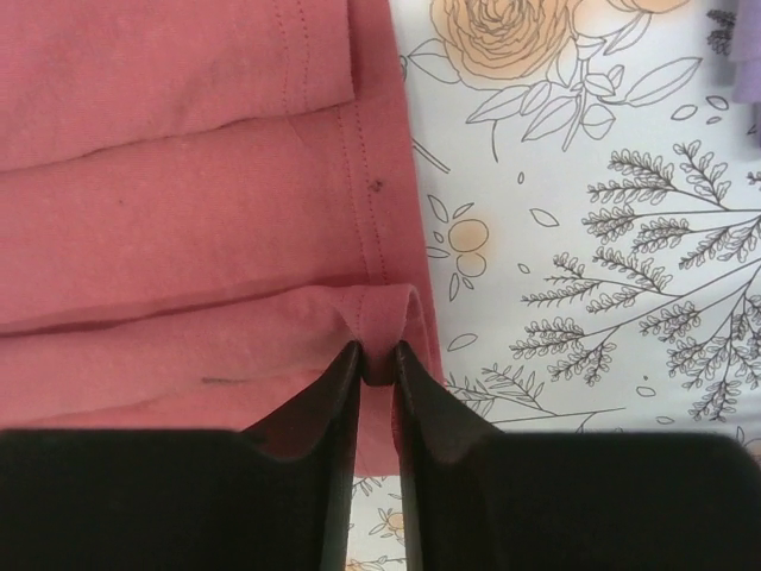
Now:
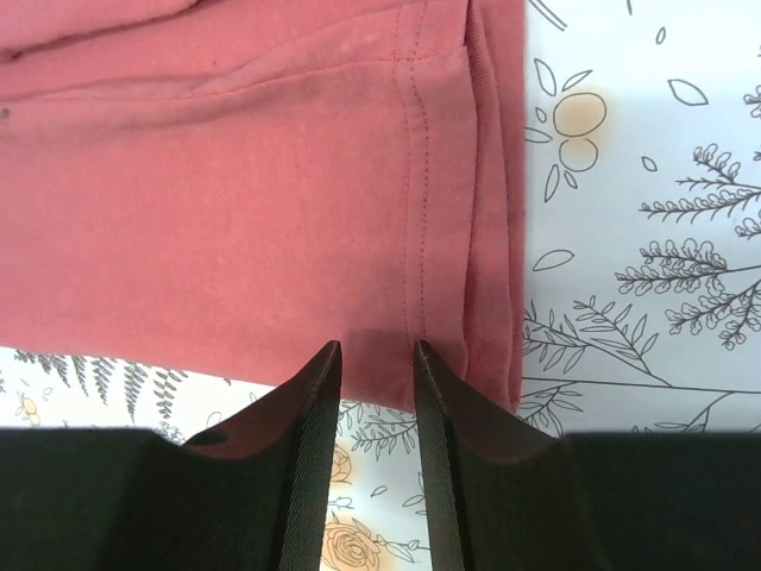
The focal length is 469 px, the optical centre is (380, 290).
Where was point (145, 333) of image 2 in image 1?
hidden
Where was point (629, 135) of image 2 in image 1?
[507, 248]
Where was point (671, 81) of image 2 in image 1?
[532, 210]
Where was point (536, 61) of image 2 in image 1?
[430, 196]
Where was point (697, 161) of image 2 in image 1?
[556, 264]
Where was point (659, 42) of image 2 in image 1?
[520, 182]
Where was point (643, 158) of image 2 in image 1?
[519, 265]
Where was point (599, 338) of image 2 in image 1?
[503, 391]
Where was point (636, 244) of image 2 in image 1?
[521, 324]
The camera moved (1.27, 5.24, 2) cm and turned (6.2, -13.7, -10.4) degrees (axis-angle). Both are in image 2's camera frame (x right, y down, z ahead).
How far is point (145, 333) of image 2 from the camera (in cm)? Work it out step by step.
Match in image 1: hidden, so can't triangulate
Depth ≈ 19.6 cm
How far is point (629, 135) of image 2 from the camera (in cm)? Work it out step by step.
Match in image 1: (507, 248)
Lens distortion: small
With the camera's turn undone = (507, 248) rotated by (-6.2, 13.7, 10.4) degrees = (639, 334)
Disparity in y = 334 − 135 = 199 px
Pixels from centre = 334 − 290 = 44 px
Depth = (focal length × move down − pixels from centre × move ahead) ÷ disparity = (469 × 5.24 − 44 × 2) ÷ 199 = (2457.56 − 88) ÷ 199 = 2369.56 ÷ 199 = 11.9 cm
